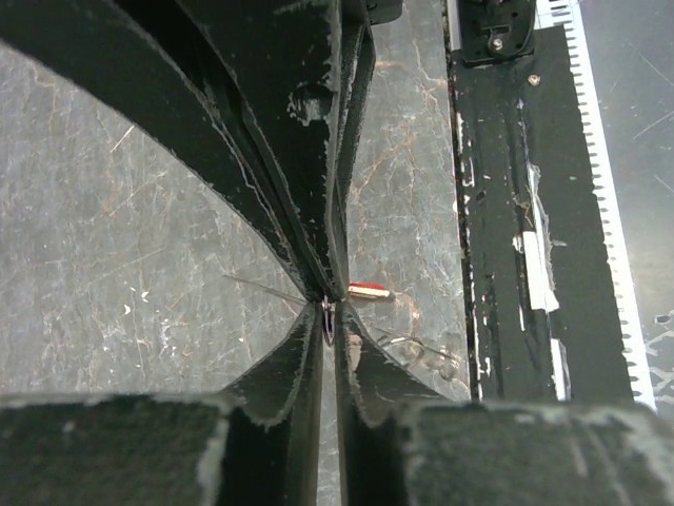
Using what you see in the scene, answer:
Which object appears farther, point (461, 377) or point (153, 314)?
point (153, 314)

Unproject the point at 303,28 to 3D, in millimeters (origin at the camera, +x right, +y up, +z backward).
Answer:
(-5, 32, -66)

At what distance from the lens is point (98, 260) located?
0.515 metres

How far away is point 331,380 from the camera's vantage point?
10.7cm

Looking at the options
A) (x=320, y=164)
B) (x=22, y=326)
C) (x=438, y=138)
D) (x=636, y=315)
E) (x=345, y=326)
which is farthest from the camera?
(x=22, y=326)

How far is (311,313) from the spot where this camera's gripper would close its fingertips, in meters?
0.018

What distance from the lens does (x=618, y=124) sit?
0.413 meters

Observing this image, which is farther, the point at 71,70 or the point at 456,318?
the point at 456,318

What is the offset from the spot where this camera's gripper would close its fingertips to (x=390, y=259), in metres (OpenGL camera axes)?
(0.053, 0.013, -0.281)

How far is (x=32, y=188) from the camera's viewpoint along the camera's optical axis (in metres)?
0.577

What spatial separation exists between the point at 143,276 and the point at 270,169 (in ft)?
1.462

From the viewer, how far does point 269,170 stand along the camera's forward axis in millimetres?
96

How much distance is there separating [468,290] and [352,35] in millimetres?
328

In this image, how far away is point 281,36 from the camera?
6.6 centimetres

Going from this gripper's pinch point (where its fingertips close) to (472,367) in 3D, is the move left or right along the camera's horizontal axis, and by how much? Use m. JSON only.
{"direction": "right", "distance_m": 0.118}

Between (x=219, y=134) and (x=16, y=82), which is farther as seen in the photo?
(x=16, y=82)

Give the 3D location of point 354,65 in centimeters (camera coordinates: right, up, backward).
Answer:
(0.4, 4.7, -11.5)

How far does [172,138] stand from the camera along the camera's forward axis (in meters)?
0.087

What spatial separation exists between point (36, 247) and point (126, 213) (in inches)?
5.03

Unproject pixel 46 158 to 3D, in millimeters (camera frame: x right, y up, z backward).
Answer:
(-379, 123, -588)

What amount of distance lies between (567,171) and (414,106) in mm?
162

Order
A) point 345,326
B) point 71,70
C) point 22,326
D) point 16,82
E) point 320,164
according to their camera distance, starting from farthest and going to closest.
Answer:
1. point 16,82
2. point 22,326
3. point 345,326
4. point 320,164
5. point 71,70

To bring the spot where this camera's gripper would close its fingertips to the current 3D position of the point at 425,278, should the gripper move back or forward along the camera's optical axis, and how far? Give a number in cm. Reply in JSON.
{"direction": "forward", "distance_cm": 26.7}

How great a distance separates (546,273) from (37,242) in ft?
1.861

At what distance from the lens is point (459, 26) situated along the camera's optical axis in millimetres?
485

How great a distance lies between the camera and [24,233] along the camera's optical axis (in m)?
0.556

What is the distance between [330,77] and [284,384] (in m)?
0.054
